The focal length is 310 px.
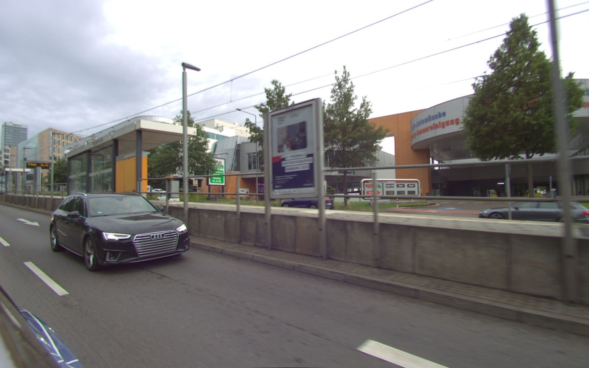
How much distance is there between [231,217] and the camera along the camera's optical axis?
25.0 ft

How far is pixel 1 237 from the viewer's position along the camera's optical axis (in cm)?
1005

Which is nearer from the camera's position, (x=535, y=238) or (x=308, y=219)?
(x=535, y=238)

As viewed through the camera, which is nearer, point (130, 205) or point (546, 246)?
point (546, 246)

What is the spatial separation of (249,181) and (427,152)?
119ft

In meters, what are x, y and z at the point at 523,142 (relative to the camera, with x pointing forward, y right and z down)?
(20.82, 15.90, -2.69)

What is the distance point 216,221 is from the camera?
316 inches

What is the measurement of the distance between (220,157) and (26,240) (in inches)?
2106

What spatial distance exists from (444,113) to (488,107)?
24.6 metres

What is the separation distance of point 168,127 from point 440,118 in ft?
150

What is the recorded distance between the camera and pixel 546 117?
1874 cm

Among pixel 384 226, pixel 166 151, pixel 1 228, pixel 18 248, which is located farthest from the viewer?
pixel 166 151

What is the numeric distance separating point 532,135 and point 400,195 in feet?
69.8

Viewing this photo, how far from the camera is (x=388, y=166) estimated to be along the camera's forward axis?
4.97 m

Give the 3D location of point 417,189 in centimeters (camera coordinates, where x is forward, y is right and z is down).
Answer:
(3703, 1537, 74)

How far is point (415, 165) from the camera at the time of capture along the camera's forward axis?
181 inches

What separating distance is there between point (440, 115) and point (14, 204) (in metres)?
54.8

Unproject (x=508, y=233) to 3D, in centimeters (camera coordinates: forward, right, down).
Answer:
(389, 277, 62)

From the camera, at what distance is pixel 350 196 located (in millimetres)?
5419

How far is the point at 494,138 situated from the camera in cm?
2153

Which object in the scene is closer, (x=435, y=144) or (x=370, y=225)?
(x=370, y=225)

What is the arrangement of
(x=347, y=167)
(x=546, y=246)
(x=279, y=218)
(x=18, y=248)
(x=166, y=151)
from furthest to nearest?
1. (x=166, y=151)
2. (x=18, y=248)
3. (x=279, y=218)
4. (x=347, y=167)
5. (x=546, y=246)

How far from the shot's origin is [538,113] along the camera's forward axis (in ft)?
72.7
